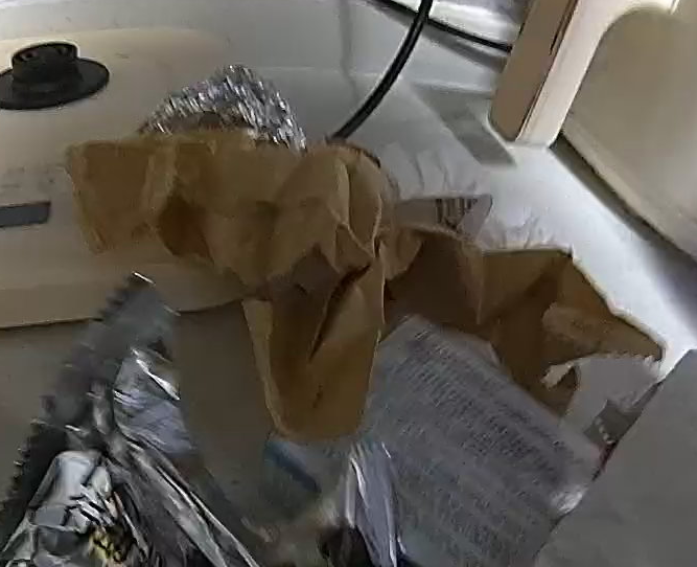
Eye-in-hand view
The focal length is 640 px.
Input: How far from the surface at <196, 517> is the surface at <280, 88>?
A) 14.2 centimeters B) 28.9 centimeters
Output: B) 28.9 centimeters
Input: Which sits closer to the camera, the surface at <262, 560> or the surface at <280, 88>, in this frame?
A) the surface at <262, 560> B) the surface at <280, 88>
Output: A) the surface at <262, 560>
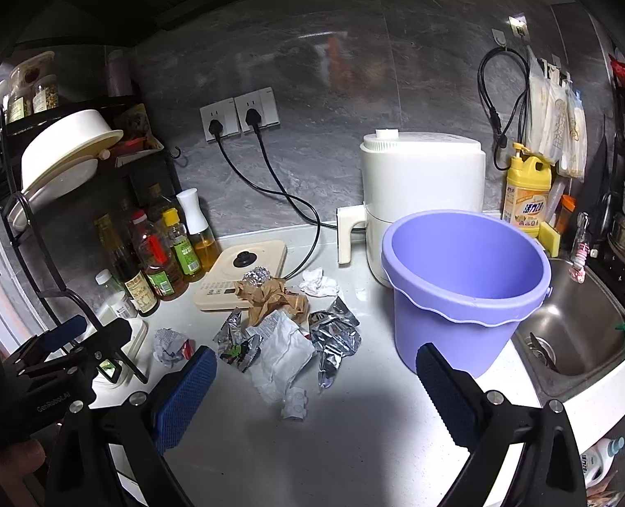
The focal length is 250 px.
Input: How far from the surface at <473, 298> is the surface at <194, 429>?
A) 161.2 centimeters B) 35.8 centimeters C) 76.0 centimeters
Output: B) 35.8 centimeters
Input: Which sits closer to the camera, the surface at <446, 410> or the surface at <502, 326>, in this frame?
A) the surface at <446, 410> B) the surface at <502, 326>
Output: A) the surface at <446, 410>
